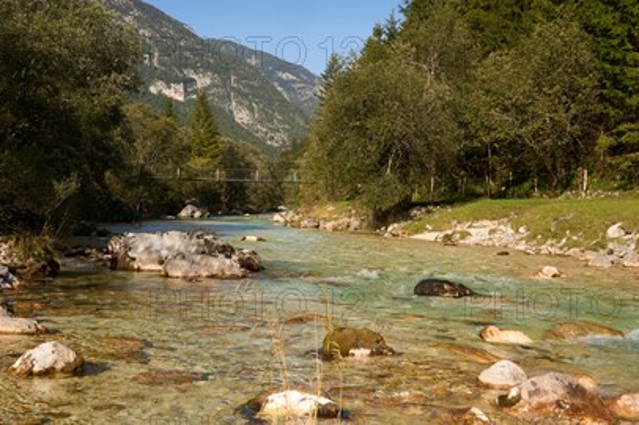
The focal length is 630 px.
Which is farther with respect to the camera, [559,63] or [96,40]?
[559,63]

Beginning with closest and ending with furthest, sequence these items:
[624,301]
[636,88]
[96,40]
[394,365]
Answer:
1. [394,365]
2. [624,301]
3. [96,40]
4. [636,88]

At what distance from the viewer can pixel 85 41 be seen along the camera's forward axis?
34209 millimetres

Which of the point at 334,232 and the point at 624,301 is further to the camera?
the point at 334,232

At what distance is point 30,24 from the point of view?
30.8m

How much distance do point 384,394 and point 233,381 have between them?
2.38 meters

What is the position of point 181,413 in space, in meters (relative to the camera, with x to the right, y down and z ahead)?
(-1.84, 2.68, 8.33)

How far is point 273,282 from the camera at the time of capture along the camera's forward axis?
21884mm

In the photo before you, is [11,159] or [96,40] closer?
[11,159]

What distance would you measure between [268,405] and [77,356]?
369 cm

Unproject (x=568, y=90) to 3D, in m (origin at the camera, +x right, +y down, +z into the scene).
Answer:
(19.62, -9.59, 50.32)

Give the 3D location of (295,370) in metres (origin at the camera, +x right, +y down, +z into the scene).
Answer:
(-0.42, 2.69, 10.69)

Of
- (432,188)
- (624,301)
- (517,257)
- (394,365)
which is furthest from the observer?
(432,188)

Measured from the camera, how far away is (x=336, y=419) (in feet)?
26.3

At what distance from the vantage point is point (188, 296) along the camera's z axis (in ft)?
60.6

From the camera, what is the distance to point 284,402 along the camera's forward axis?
27.3 feet

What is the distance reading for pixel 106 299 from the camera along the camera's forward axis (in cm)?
1737

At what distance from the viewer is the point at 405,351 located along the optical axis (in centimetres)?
1219

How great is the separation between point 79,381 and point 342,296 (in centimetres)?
1057

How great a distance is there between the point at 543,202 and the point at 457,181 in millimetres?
18200

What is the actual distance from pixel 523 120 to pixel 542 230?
728 inches

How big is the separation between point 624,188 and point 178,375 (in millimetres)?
44403

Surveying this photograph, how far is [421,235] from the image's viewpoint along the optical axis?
4361 centimetres
